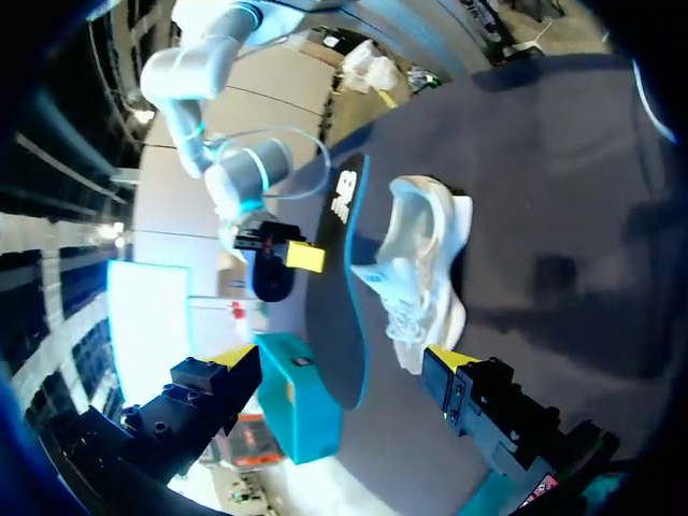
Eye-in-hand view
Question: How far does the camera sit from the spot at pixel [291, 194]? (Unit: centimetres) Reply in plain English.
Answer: I'd estimate 88.8cm.

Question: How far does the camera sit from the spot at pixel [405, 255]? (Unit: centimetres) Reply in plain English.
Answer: I'd estimate 33.6cm.

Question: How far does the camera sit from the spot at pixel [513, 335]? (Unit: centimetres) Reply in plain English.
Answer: I'd estimate 22.6cm.

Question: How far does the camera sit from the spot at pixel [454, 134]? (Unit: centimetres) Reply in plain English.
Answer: I'd estimate 31.7cm.

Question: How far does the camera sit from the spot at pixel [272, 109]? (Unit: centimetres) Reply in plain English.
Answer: I'd estimate 197.0cm.

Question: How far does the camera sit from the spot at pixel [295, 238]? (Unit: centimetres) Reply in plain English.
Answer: I'd estimate 30.7cm.

